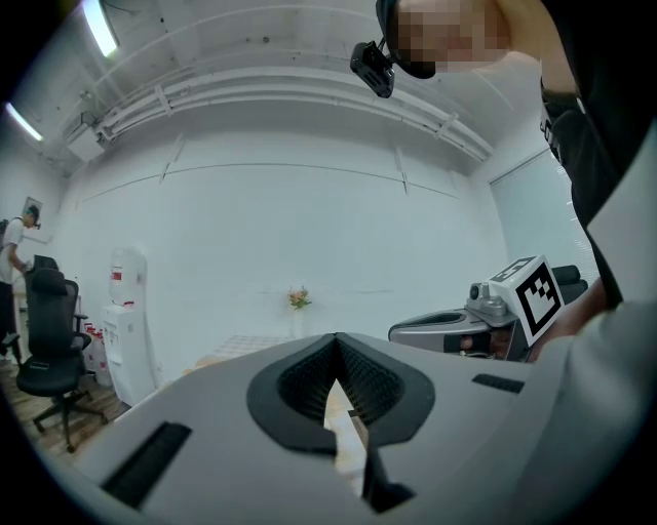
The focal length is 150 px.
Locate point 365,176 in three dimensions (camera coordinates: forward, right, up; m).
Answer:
(1.300, 0.323, 0.775)

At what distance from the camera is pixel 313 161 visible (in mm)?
1236

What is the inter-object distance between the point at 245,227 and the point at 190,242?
1.573 feet

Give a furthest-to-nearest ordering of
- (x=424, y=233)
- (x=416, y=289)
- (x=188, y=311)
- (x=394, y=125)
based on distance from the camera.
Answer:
(x=394, y=125), (x=424, y=233), (x=416, y=289), (x=188, y=311)

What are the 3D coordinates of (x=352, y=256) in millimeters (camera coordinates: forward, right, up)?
(1161, 166, 34)

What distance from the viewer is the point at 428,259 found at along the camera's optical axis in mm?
1281

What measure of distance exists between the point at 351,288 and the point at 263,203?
93.6 cm

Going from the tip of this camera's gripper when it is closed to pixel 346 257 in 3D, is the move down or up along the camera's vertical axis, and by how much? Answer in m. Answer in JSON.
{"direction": "up", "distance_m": 0.079}

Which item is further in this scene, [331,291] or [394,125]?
[394,125]

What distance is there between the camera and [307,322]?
3.397 ft

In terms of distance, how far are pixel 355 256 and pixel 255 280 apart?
2.467 feet

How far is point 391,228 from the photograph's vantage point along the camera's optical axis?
1.260m

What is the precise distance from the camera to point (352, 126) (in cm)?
140.5

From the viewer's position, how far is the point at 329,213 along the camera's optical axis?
1.182 m

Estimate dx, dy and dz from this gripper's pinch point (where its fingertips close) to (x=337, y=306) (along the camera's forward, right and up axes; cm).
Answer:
(97.7, 4.0, -26.9)

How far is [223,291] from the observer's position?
967 mm

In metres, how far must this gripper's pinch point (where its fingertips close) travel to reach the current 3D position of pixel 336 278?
1.009

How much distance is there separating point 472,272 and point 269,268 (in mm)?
2038

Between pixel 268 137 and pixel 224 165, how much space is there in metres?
0.497

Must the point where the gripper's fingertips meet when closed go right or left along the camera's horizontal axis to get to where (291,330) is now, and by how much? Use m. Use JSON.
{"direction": "left", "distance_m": 0.283}

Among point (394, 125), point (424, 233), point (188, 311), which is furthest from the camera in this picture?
point (394, 125)

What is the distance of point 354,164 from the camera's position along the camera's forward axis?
4.277 feet

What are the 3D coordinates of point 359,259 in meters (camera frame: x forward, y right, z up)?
(1.167, 0.222, 0.011)

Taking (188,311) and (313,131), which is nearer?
(188,311)

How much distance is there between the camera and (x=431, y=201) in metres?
1.405

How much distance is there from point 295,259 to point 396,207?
999mm

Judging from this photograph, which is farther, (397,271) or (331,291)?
(397,271)
